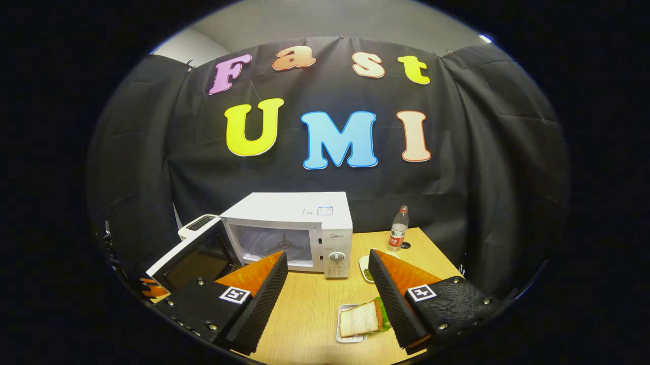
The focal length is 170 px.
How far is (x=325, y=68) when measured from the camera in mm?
619

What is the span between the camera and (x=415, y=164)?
72.1 centimetres

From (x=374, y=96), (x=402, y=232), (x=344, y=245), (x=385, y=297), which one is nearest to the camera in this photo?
(x=385, y=297)

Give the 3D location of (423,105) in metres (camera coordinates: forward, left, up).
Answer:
(0.659, -0.521, 0.488)

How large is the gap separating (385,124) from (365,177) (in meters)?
0.310

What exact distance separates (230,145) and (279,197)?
0.389 metres

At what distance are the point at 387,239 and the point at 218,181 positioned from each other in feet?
2.897

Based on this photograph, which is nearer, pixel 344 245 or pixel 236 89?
pixel 344 245

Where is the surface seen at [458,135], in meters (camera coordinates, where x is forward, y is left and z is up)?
(0.642, -0.738, 0.317)

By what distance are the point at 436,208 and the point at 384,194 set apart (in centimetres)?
33.0

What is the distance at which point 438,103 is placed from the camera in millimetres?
638

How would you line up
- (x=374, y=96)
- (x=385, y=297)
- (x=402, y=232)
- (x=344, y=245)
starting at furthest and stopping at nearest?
1. (x=374, y=96)
2. (x=402, y=232)
3. (x=344, y=245)
4. (x=385, y=297)

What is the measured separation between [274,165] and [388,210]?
60.1 centimetres

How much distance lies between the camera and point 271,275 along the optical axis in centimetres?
9.8

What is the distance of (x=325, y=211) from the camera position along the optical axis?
0.483m

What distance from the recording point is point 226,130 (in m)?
0.638

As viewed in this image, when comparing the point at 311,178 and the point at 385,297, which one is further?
the point at 311,178

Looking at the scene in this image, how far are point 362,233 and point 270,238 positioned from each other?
429 mm

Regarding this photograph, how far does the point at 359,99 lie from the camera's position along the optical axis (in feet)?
2.192

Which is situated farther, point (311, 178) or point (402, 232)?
point (311, 178)

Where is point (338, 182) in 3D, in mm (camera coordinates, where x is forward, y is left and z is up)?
(752, -54, 16)

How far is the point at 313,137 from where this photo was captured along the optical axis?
703 millimetres

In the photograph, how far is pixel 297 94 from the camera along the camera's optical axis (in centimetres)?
64.3
